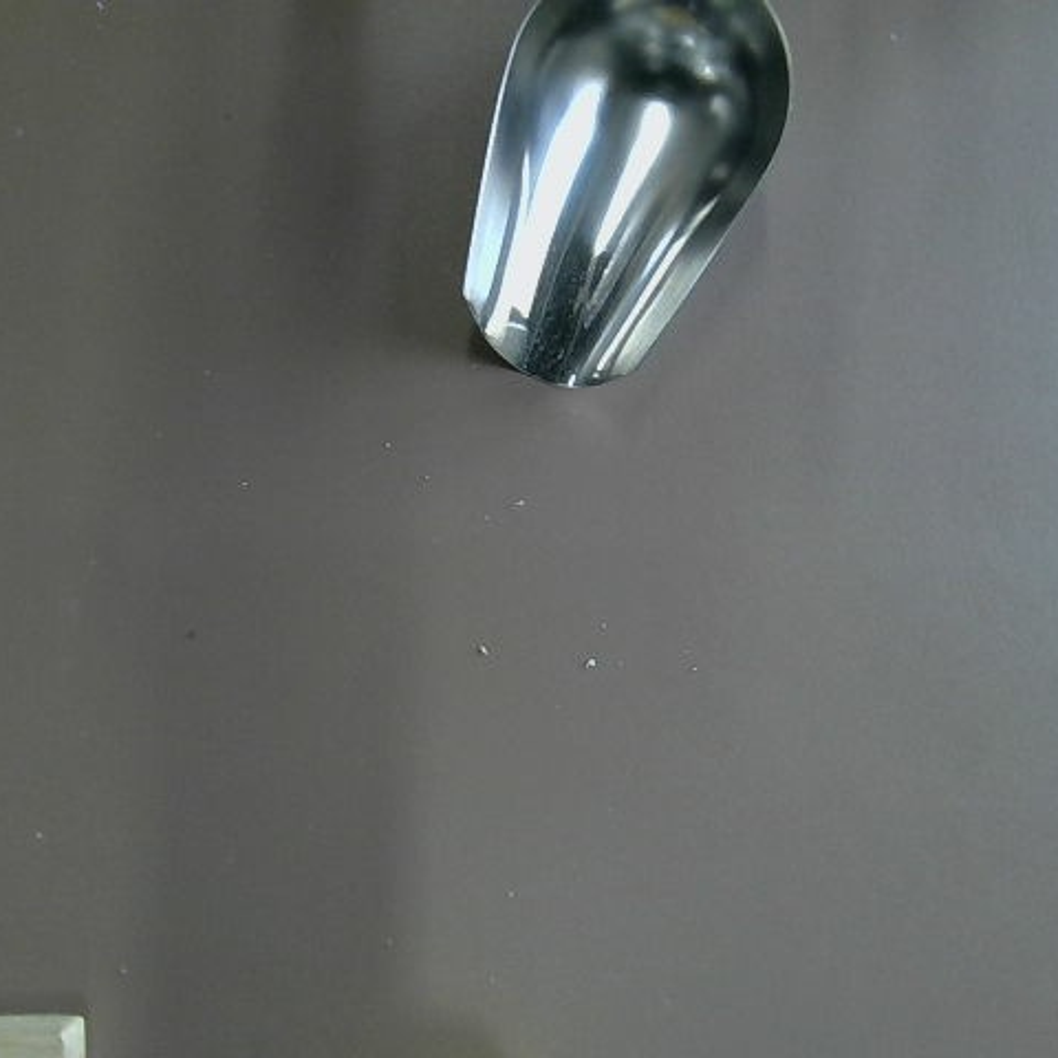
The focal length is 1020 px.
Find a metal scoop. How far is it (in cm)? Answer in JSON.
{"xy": [640, 109], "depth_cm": 35.7}
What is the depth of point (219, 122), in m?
0.38
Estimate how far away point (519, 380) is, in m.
0.38
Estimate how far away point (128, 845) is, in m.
0.37
